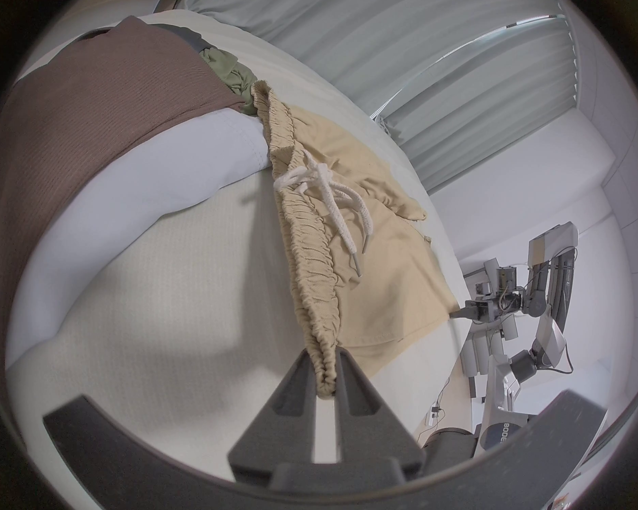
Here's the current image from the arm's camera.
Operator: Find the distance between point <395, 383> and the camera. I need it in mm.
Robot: approx. 165 mm
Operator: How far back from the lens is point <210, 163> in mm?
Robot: approx. 104 mm
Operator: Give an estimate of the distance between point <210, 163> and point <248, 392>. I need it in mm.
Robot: approx. 151 mm
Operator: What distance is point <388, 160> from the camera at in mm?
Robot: approx. 606 mm
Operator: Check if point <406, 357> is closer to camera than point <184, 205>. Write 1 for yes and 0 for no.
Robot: 0
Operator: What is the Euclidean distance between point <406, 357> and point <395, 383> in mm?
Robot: approx. 44 mm
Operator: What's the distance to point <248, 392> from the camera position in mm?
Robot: approx. 83 mm
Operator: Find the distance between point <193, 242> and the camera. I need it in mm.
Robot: approx. 98 mm
